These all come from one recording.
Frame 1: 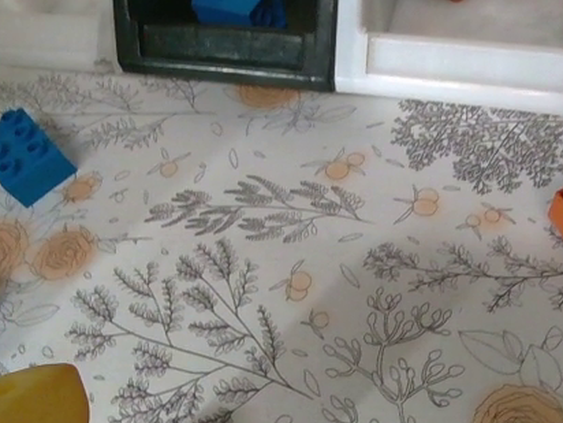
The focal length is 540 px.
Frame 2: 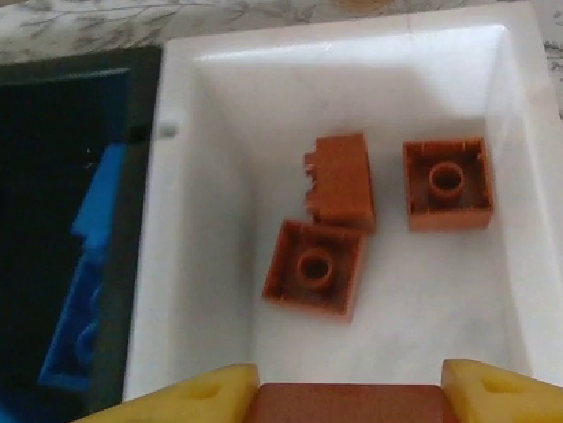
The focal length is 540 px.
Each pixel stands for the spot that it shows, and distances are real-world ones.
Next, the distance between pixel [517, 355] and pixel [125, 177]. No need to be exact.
around 14 centimetres

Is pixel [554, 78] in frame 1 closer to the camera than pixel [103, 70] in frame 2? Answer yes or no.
no

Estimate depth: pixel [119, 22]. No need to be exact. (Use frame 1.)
around 28 centimetres

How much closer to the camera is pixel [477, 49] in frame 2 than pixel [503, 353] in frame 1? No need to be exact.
3 centimetres

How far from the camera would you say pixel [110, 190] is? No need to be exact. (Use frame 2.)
around 22 centimetres

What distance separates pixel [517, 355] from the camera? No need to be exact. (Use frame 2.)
around 18 centimetres

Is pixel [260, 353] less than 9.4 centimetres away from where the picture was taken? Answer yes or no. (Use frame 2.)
no

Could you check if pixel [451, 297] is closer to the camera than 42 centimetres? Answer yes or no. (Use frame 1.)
yes

